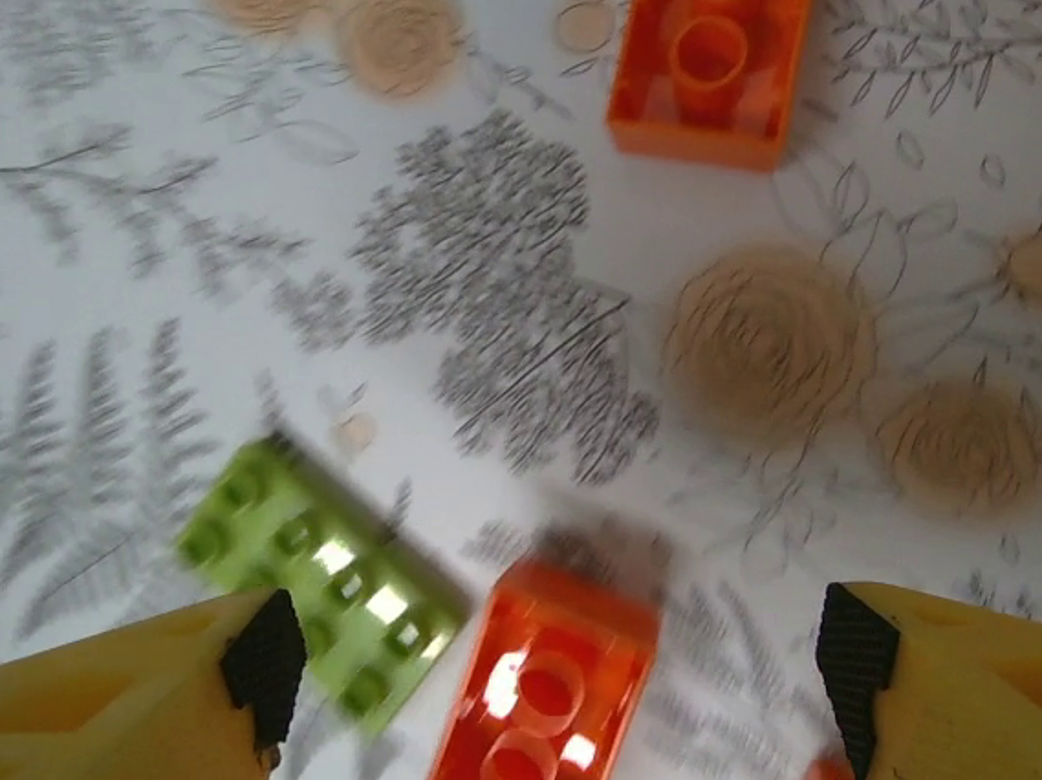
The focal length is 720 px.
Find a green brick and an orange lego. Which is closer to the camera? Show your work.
Green brick: at (277, 524), depth ≈ 15.5 cm
Orange lego: at (704, 88), depth ≈ 12.6 cm
Depths: 12.6 < 15.5
Answer: orange lego
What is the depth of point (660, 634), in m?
0.148
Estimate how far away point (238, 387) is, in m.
0.169
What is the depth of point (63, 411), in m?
0.179
